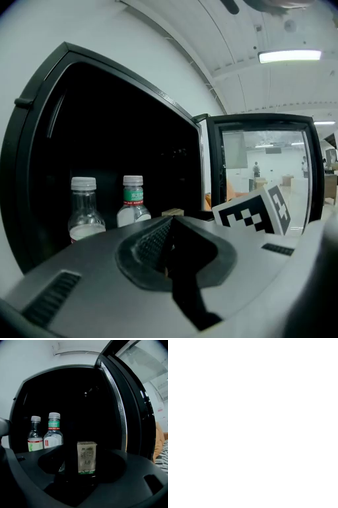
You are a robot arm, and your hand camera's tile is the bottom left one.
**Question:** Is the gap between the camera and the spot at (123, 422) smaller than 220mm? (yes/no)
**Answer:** Yes

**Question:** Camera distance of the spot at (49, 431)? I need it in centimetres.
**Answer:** 13.0cm

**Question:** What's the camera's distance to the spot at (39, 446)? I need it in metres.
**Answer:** 0.132m

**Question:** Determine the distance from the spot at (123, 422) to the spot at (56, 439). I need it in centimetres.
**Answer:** 17.7cm

